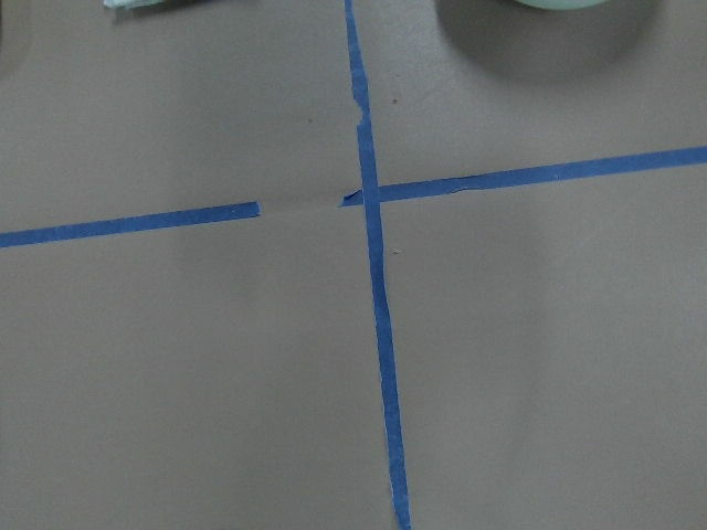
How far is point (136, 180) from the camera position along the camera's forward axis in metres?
0.336

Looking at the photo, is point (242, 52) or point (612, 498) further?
point (242, 52)

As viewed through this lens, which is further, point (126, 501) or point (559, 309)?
point (126, 501)

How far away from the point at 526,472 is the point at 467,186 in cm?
17.6

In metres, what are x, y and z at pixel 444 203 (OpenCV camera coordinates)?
(0.055, -0.037, 0.316)

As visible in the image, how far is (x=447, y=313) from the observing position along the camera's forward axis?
0.313m

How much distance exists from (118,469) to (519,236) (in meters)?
0.295

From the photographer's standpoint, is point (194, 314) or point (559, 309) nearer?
point (559, 309)

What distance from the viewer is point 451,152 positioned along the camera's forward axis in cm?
31.6

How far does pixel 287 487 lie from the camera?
0.320 m

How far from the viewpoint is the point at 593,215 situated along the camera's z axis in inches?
12.06

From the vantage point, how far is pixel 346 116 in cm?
32.3

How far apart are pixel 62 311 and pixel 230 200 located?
13.5 centimetres

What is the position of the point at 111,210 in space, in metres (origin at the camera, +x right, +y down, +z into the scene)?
(-0.161, -0.035, 0.337)

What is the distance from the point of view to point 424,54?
32.0cm

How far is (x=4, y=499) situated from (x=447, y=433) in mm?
296

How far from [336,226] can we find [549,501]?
20.9 centimetres

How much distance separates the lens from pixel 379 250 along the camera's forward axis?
12.54 inches

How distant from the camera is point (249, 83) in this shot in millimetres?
331

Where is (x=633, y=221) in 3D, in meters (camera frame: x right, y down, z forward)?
(0.166, -0.025, 0.304)

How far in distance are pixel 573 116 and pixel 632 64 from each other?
46 millimetres
